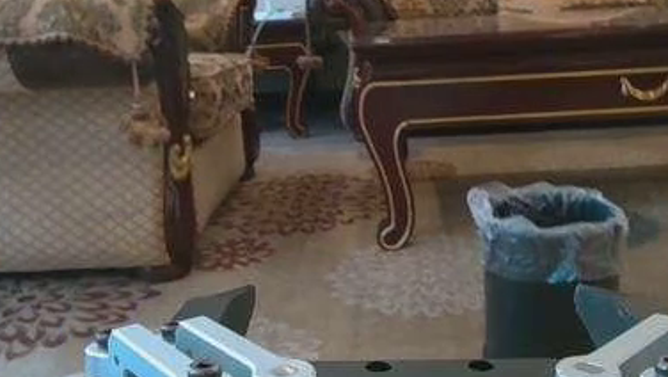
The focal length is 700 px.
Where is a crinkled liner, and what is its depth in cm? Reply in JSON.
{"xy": [574, 237], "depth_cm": 101.0}
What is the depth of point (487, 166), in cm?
239.5
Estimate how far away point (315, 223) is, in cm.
193.6
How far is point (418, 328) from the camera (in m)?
1.317
